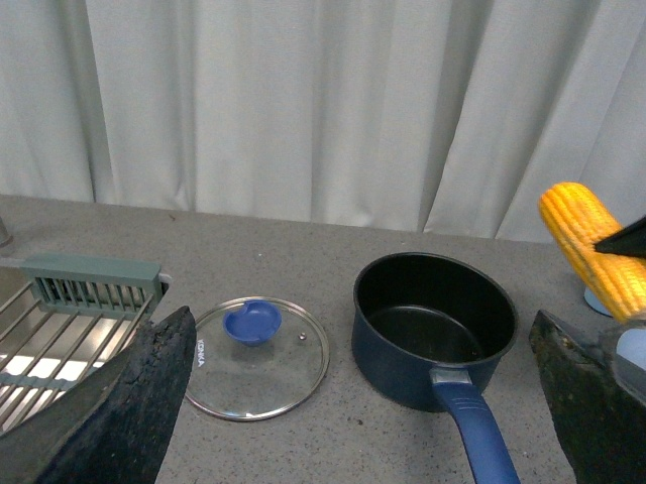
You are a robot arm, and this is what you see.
camera-to-point (107, 165) distance	70.6 centimetres
point (256, 49) observed depth	55.9 centimetres
point (263, 306) distance from viewpoint	44.4 centimetres
